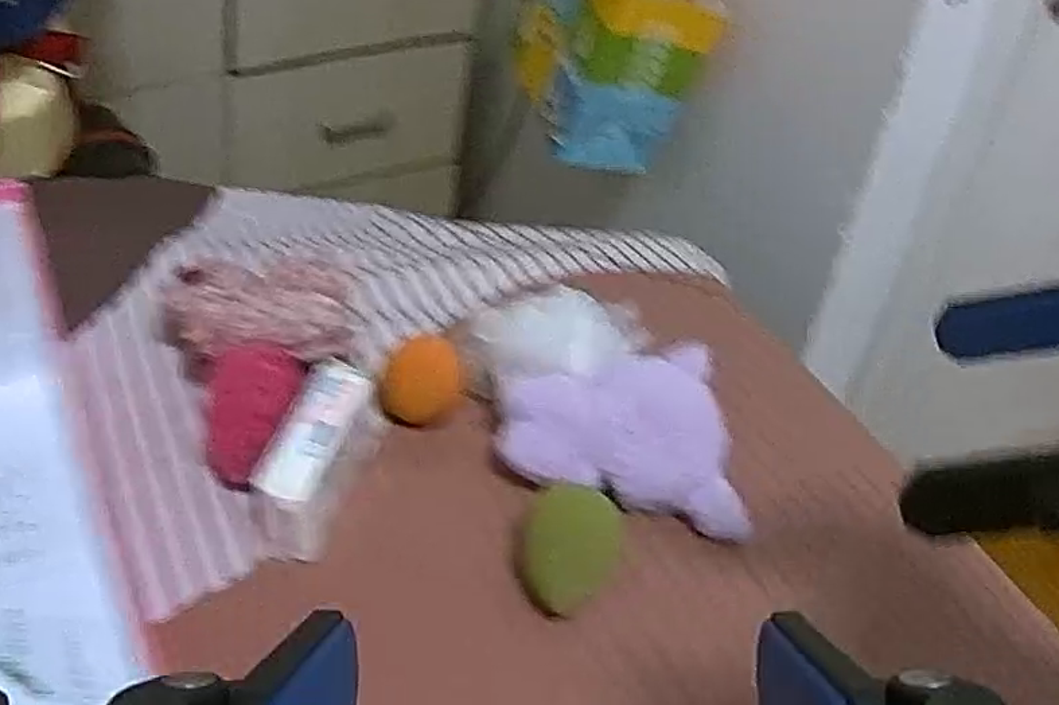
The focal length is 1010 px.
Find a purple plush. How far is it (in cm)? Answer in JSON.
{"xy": [637, 425], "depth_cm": 44.5}
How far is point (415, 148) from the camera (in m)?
1.34
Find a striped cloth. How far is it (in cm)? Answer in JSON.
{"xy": [427, 273], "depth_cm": 57.4}
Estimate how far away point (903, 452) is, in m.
1.15
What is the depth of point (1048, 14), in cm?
77.6
